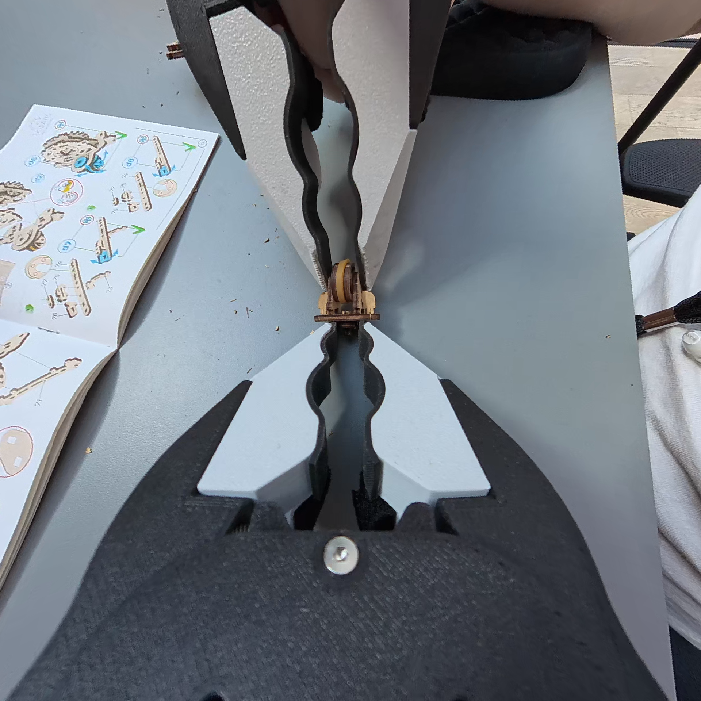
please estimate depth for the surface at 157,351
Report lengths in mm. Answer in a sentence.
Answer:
From the look of it, the surface at 157,351 is 157 millimetres from the camera.
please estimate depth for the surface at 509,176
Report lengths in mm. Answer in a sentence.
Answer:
From the look of it, the surface at 509,176 is 181 millimetres from the camera.
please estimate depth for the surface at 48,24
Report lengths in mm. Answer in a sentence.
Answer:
From the look of it, the surface at 48,24 is 236 millimetres from the camera.
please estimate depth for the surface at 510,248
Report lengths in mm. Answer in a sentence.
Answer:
From the look of it, the surface at 510,248 is 168 millimetres from the camera.
